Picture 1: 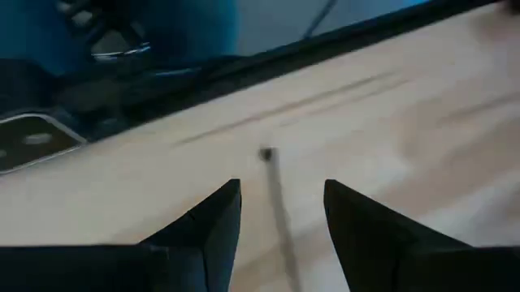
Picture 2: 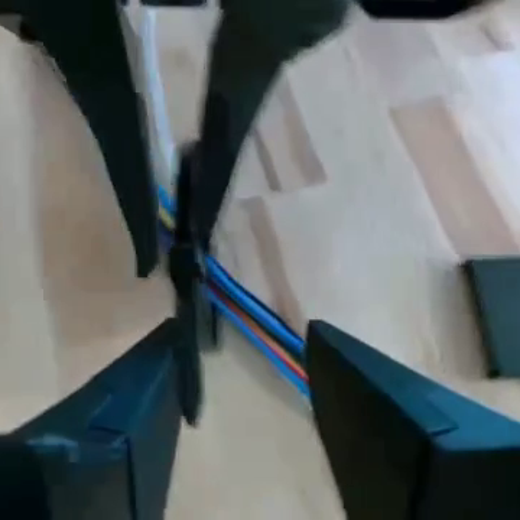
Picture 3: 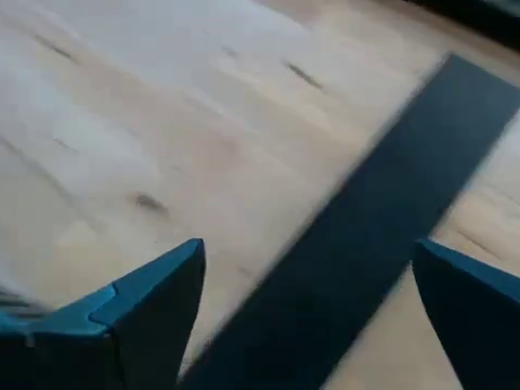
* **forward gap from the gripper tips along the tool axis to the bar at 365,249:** 5.9cm.
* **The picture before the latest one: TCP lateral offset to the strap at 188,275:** Left by 1.6cm.
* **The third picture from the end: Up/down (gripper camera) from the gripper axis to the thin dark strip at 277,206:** Down.
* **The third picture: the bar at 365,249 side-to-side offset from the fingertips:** Right by 3.2cm.
